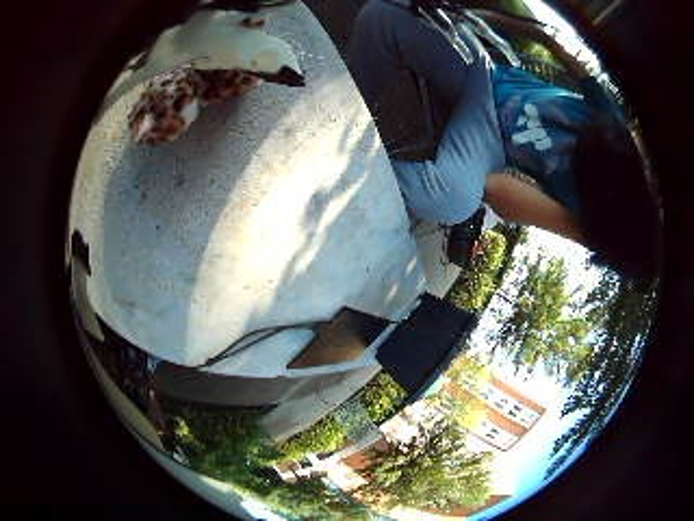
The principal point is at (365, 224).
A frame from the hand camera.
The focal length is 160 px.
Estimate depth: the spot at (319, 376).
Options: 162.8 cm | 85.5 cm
162.8 cm
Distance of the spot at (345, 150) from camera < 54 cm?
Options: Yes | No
Yes
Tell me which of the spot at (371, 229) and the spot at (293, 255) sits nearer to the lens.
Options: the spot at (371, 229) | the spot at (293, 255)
the spot at (293, 255)
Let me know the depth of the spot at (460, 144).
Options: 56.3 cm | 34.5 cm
34.5 cm
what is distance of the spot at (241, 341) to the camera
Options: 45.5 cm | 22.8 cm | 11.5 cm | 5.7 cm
22.8 cm
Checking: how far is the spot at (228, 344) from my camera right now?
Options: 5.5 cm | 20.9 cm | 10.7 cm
20.9 cm
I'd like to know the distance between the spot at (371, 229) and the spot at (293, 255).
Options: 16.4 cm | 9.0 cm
16.4 cm
